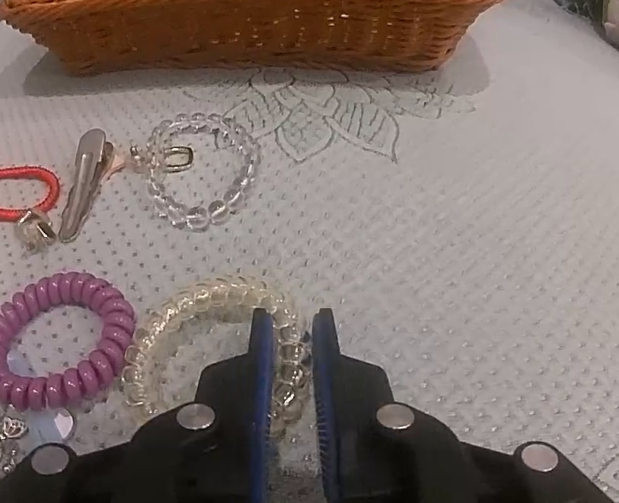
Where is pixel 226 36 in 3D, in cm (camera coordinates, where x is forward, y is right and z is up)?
(23.1, -4.4, 11.5)

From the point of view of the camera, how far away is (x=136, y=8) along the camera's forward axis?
7.65 inches

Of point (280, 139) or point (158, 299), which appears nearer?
point (158, 299)

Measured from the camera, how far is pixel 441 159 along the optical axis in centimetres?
20.0

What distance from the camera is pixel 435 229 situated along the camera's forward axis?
0.566ft

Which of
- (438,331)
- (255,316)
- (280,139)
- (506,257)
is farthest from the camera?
(280,139)

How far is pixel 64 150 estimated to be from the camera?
0.674 ft

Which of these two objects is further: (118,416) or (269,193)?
(269,193)

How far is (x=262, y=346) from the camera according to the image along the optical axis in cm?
10.3

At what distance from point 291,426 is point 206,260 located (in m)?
0.07

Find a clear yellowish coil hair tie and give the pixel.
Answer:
(188, 319)

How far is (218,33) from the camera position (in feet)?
0.75

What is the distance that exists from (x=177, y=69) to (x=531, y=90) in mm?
214

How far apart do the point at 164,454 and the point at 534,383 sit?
0.12 metres

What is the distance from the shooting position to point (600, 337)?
144 millimetres

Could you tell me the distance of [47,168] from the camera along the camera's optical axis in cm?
19.8

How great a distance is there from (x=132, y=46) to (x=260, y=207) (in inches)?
5.51

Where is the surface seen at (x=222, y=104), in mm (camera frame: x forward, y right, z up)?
(225, -44, 74)
